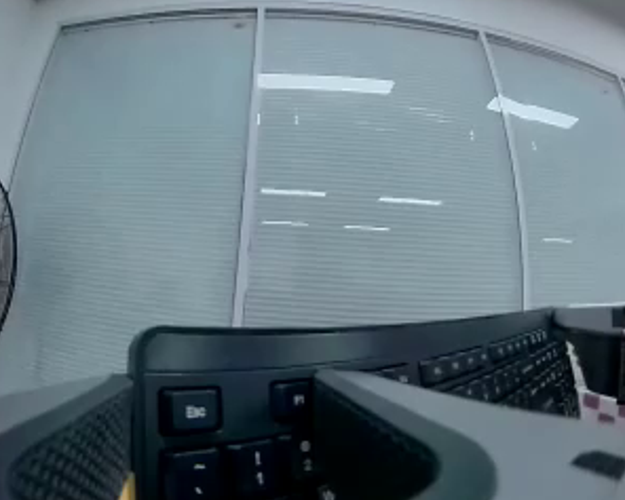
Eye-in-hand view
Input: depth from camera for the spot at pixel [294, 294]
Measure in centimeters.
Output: 103
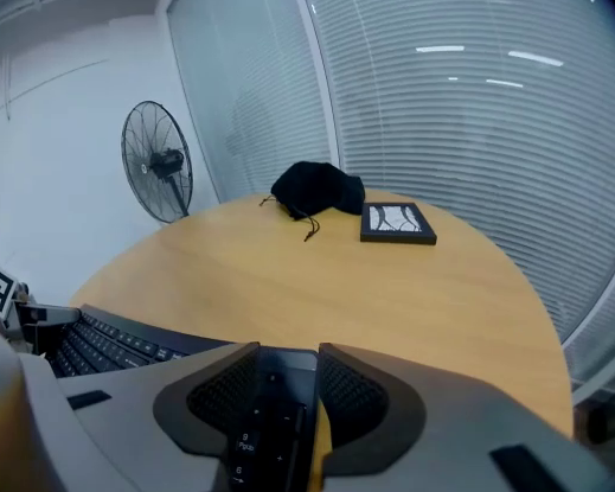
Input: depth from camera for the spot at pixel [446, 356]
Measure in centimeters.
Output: 11
